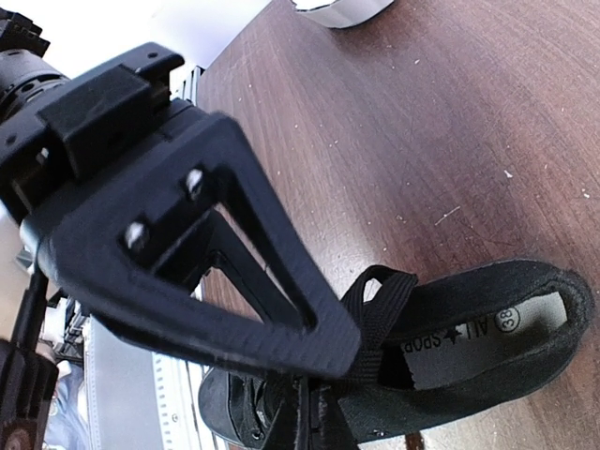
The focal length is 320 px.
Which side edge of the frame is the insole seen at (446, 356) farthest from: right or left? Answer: Left.
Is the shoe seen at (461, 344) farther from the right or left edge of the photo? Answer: Left.
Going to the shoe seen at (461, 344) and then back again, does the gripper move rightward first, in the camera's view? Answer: Yes.
